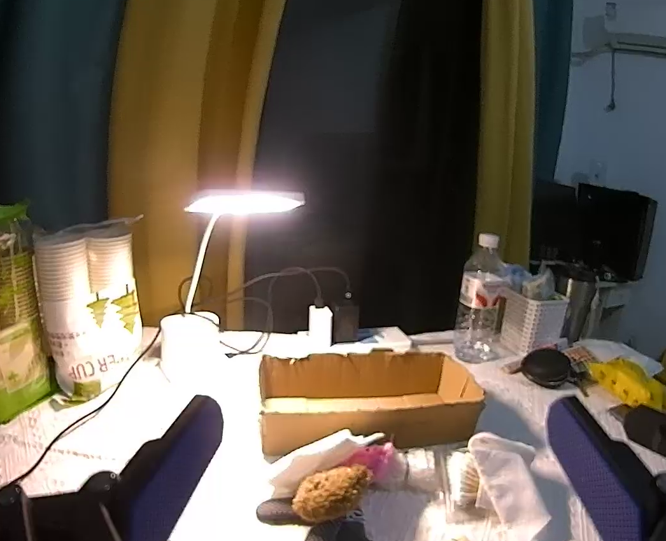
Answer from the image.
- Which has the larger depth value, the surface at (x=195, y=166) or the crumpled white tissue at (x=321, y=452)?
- the surface at (x=195, y=166)
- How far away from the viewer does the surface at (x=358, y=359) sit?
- 0.512 meters
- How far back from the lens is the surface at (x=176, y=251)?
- 0.674 meters
